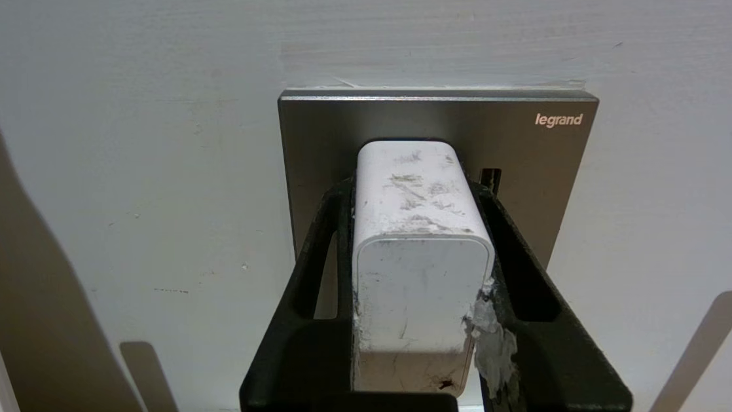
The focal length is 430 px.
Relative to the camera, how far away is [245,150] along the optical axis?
0.130 meters

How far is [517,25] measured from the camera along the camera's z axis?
0.110m

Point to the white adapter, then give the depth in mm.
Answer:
[420, 242], 86 mm

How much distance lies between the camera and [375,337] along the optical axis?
99 millimetres

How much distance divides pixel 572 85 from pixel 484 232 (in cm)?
6.1

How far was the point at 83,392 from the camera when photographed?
0.199 m

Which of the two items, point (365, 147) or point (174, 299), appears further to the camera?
point (174, 299)

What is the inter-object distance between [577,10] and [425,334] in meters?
0.091

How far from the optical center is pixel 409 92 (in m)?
0.115

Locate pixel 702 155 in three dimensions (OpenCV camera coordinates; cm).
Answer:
(10.6, -1.6, 13.1)

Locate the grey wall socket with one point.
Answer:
[541, 158]

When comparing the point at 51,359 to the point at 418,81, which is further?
the point at 51,359

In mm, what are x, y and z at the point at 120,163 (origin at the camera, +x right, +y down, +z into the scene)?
(-76, -13, 132)

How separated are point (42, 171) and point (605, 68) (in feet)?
0.562

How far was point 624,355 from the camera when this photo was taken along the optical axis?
18.4cm

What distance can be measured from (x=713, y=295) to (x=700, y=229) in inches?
1.49

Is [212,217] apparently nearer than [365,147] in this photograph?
No

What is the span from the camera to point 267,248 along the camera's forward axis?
150 millimetres

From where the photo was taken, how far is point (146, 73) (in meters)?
0.117
